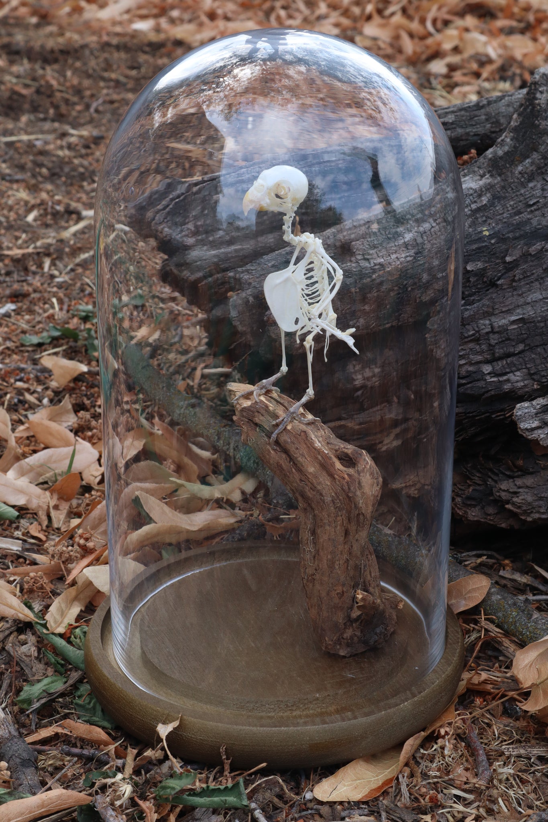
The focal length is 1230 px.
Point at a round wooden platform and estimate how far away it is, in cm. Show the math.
Location: (259, 666)
Opposite edges: (89, 637), (450, 696)
Span in the image = sqrt((450 - 89)^2 + (696 - 637)^2) = 366 px
Real span ≈ 17.4 cm
Depth = focal length * real span / span in the image = 1230 * 17.4 / 366 = 58.5 cm
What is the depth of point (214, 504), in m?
0.679
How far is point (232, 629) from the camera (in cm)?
61.1
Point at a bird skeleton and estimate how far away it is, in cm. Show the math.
Location: (296, 281)
Opposite edges: (284, 165), (309, 419)
Span in the image = sqrt((309 - 284)^2 + (419 - 165)^2) = 255 px
Real span ≈ 11.7 cm
Depth = focal length * real span / span in the image = 1230 * 11.7 / 255 = 56.4 cm
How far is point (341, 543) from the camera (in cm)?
58.2
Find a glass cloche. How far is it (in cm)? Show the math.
Location: (278, 403)
Opposite edges: (274, 764), (278, 29)
Span in the image = sqrt((278 - 274)^2 + (764 - 29)^2) = 735 px
Real span ≈ 36.3 cm
Depth = focal length * real span / span in the image = 1230 * 36.3 / 735 = 60.7 cm
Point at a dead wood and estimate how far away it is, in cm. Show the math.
Location: (326, 521)
Opposite edges: (274, 393), (373, 647)
Span in the image = sqrt((373 - 274)^2 + (647 - 393)^2) = 273 px
Real span ≈ 13.0 cm
Depth = focal length * real span / span in the image = 1230 * 13.0 / 273 = 58.6 cm
